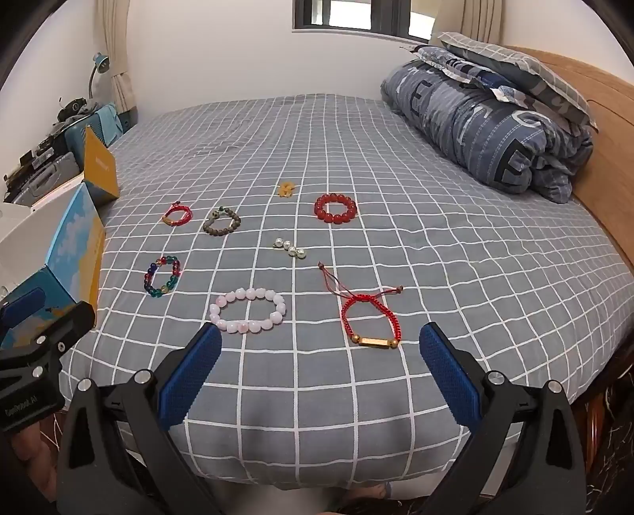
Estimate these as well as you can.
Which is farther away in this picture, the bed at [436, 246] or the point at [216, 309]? The bed at [436, 246].
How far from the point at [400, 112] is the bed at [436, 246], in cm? Estimated: 90.8 cm.
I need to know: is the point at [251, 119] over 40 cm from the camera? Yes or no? yes
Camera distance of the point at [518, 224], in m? 0.369 m, roughly.
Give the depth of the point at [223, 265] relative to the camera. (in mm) I'd estimate 291 mm.
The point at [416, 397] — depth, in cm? About 17.8 cm from the camera.
